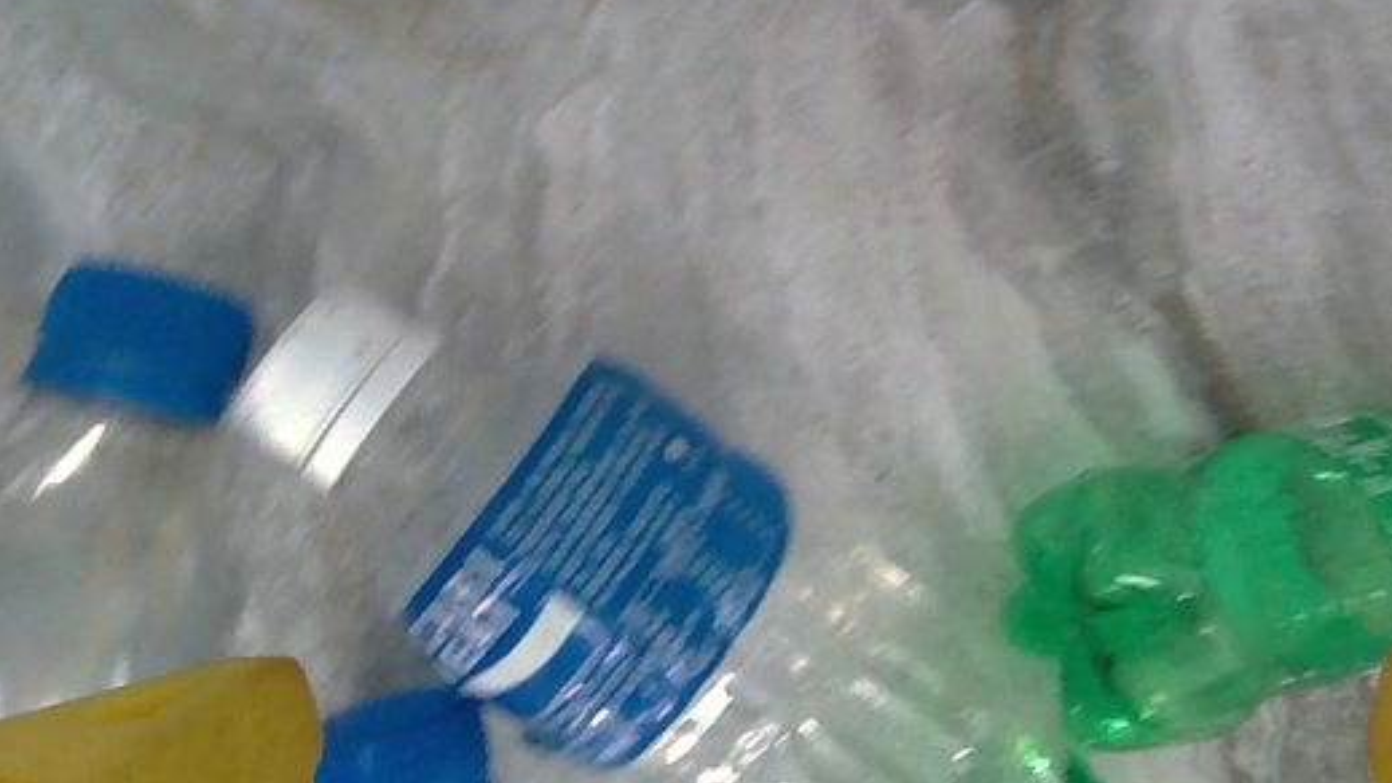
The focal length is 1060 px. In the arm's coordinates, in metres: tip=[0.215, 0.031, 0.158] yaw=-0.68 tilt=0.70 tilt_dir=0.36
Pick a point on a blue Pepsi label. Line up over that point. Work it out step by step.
Blue Pepsi label: pixel (623, 556)
Spot straight below the gripper: (636, 601)
Offset right in the image: about -0.002 m
Offset up in the image: about 0.007 m
Image right, in the arm's axes = (cos(yaw), sin(yaw)) = (cos(-0.68), sin(-0.68)) = (0.778, -0.629)
Image up, in the arm's axes = (-sin(yaw), cos(yaw)) = (0.629, 0.778)
Move = offset right * image right + offset up * image up = -0.002 * (0.778, -0.629) + 0.007 * (0.629, 0.778) = (0.003, 0.007) m
New position = tip + move = (0.215, 0.031) + (0.003, 0.007) = (0.218, 0.038) m
Distance to move = sqrt(0.003^2 + 0.007^2) = 0.008 m
Already lined up (within 0.02 m)? 0.008 < 0.02, so yes
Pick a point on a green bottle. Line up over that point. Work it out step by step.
Green bottle: pixel (1259, 569)
Spot straight below the gripper: (636, 601)
Offset right in the image: about 0.137 m
Offset up in the image: about -0.001 m
Image right, in the arm's axes = (cos(yaw), sin(yaw)) = (cos(-0.68), sin(-0.68)) = (0.778, -0.629)
Image up, in the arm's axes = (-sin(yaw), cos(yaw)) = (0.629, 0.778)
Move = offset right * image right + offset up * image up = 0.137 * (0.778, -0.629) + (-0.001) * (0.629, 0.778) = (0.106, -0.087) m
New position = tip + move = (0.215, 0.031) + (0.106, -0.087) = (0.321, -0.056) m
Distance to move = sqrt(0.106^2 + (-0.087)^2) = 0.137 m
Already lined up (within 0.02 m)? 0.137 >= 0.02, so no
